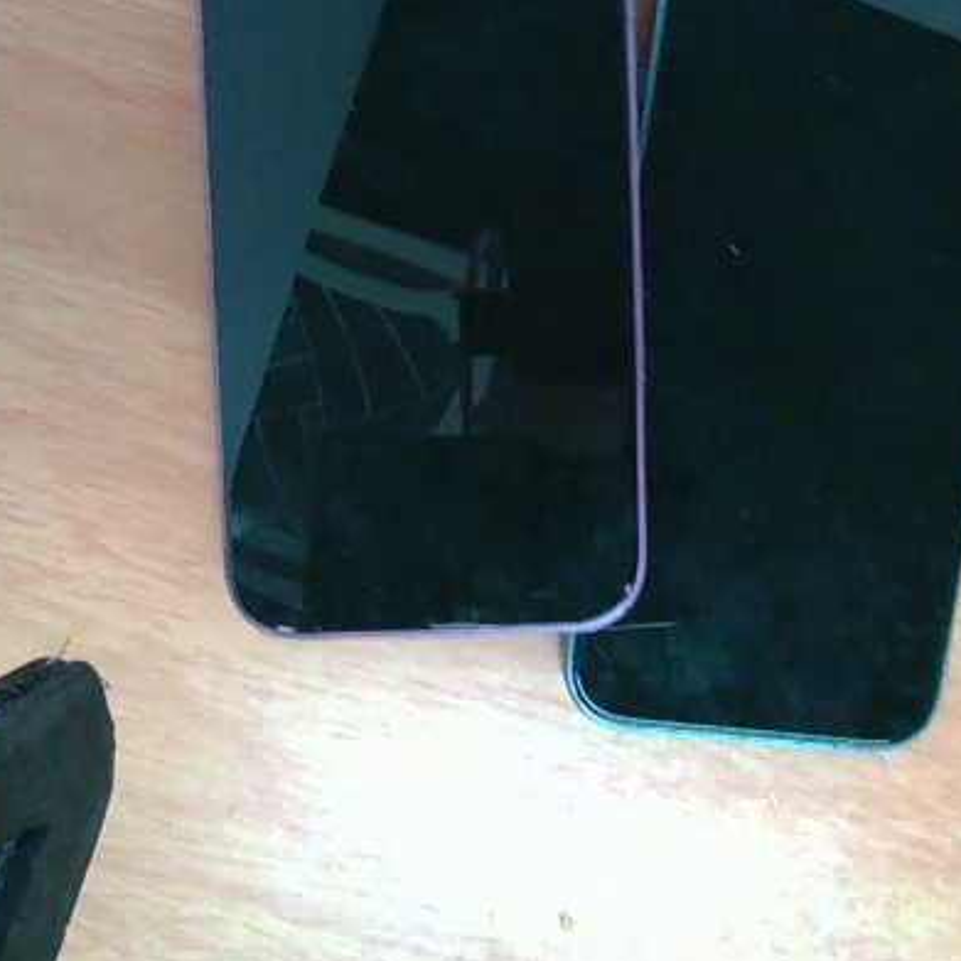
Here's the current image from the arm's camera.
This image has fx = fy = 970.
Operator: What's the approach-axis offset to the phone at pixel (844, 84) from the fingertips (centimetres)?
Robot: 10.4 cm more.
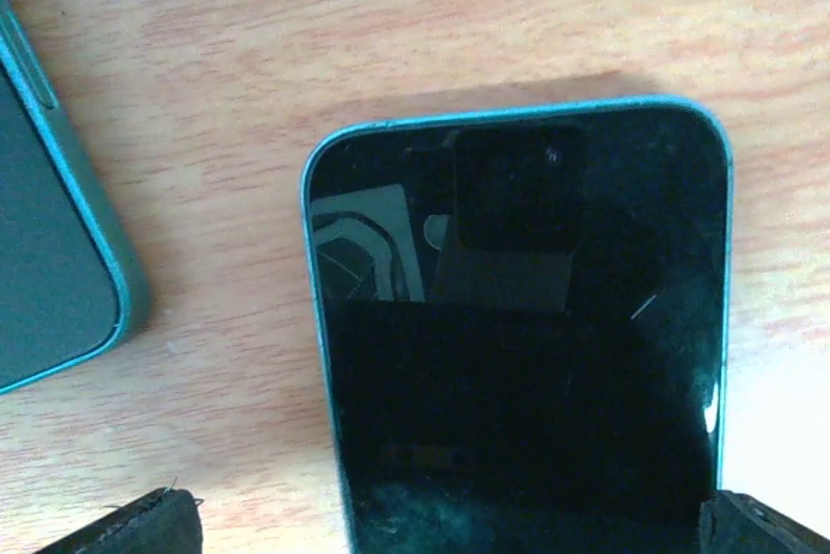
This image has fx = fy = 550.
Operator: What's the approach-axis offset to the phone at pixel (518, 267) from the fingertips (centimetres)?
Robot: 1.8 cm more.
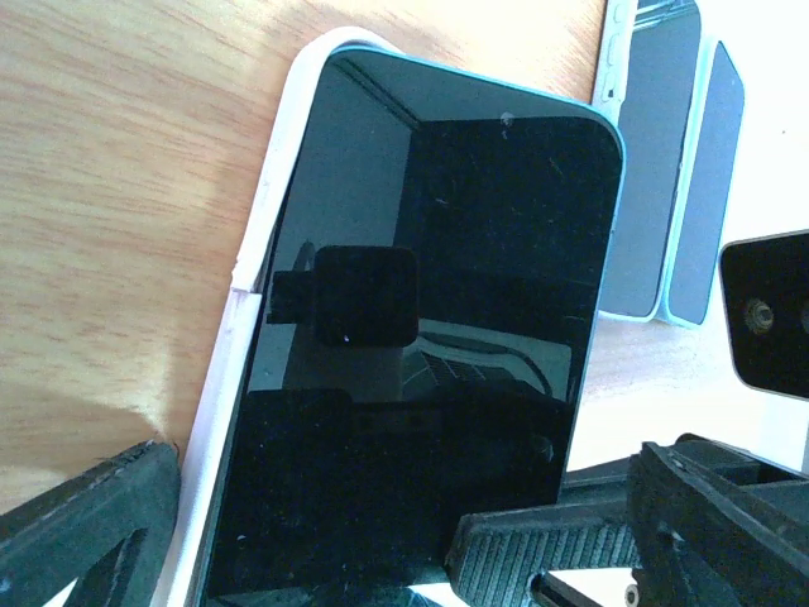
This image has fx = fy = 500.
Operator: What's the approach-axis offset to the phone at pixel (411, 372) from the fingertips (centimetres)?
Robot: 1.9 cm more.
